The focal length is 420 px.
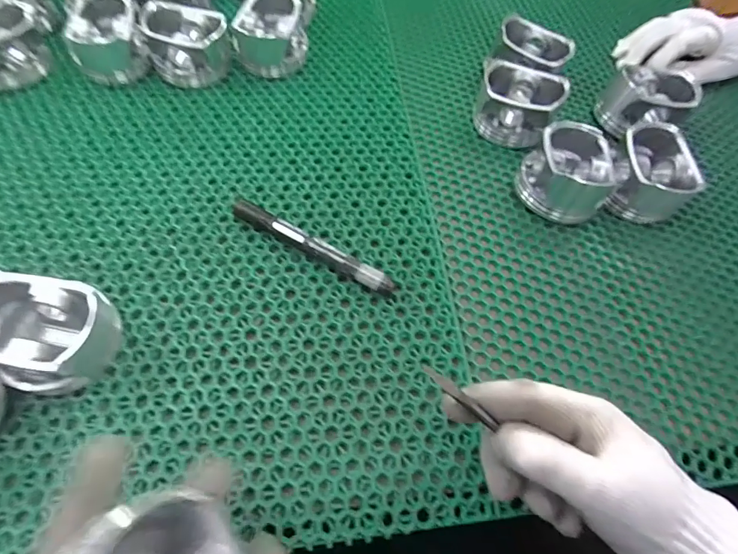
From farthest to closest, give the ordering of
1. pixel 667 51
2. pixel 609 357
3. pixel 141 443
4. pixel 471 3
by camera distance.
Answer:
pixel 471 3
pixel 667 51
pixel 609 357
pixel 141 443

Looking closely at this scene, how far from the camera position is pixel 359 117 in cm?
42.2

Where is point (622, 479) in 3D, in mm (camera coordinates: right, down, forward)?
(122, 98, 212)

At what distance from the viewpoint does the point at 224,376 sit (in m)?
0.287

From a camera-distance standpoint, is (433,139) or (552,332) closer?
(552,332)

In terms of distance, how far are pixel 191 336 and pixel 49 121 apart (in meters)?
0.264

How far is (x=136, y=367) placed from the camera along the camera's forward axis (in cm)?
28.2

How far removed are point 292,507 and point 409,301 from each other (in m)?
0.163

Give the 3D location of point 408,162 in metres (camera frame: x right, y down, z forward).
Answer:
(0.035, -0.108, 0.399)

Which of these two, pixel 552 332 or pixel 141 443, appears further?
pixel 552 332

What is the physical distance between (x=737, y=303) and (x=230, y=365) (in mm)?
410

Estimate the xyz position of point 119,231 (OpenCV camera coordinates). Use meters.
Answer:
(-0.202, -0.037, 0.330)

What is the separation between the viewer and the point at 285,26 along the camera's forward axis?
41.2 centimetres

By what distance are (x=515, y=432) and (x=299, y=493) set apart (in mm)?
135

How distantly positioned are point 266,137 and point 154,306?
0.191 meters

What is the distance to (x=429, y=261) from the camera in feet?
1.144

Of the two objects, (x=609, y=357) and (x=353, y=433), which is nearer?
(x=353, y=433)

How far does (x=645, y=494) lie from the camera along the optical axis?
0.209 m

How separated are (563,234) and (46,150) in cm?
46.3

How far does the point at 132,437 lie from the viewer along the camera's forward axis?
0.262 m

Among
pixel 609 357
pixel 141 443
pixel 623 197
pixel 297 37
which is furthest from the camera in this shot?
pixel 297 37

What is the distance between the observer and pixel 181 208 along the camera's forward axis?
1.140 feet

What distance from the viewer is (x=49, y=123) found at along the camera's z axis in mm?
373
